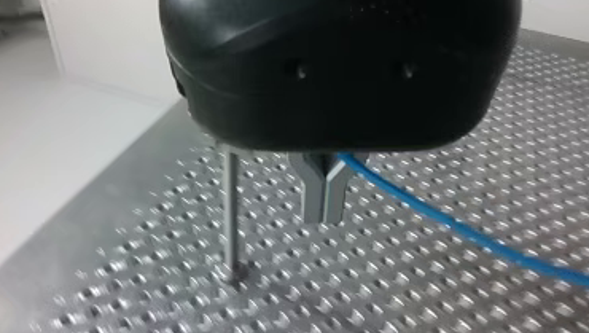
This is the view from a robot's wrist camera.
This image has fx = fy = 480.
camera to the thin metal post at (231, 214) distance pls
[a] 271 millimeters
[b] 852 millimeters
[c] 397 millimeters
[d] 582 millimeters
a
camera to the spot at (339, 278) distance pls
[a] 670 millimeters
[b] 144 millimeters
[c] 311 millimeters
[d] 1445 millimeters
c
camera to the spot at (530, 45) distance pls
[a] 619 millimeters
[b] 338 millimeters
a
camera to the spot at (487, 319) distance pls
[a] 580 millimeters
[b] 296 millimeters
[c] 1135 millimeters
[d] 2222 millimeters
b
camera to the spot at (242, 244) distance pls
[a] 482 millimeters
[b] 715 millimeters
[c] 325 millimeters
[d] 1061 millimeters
c
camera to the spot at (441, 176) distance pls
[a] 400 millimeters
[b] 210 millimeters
a
